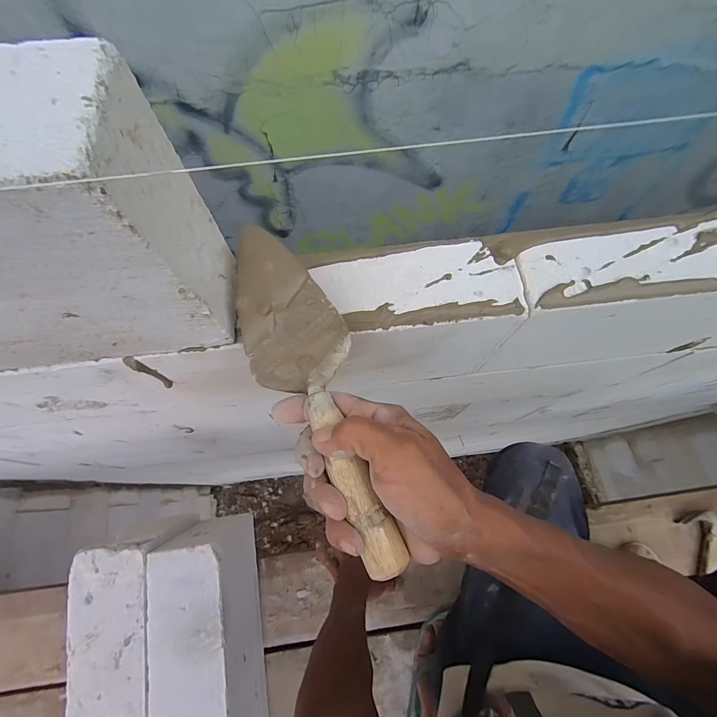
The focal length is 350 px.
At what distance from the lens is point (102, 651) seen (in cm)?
46.4

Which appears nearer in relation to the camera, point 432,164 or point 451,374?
point 451,374

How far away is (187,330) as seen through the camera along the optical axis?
29.9cm

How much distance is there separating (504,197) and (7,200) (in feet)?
4.599

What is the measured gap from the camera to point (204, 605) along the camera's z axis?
18.83 inches

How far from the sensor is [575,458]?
241.8 centimetres

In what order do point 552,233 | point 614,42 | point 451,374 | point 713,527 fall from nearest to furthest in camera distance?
point 552,233, point 451,374, point 713,527, point 614,42

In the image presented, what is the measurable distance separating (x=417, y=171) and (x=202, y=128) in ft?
2.052

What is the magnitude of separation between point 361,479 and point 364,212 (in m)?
1.120

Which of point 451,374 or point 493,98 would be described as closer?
point 451,374

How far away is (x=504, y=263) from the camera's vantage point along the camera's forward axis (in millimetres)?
366

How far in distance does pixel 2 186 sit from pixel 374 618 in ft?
2.586

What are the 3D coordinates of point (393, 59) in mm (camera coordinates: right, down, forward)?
(82, -704, 822)

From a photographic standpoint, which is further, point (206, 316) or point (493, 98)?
point (493, 98)

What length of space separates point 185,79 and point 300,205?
17.74 inches

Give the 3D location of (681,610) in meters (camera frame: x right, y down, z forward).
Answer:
(0.217, 0.169, 0.234)

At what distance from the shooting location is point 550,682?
0.386 meters

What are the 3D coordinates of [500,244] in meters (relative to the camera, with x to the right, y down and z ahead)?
(0.150, -0.120, 0.368)

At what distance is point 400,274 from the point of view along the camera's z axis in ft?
1.197

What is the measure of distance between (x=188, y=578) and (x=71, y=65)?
55.9 centimetres

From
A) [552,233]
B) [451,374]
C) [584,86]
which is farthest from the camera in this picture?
[584,86]

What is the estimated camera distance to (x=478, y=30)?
2.606 feet

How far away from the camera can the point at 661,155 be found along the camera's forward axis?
1232mm
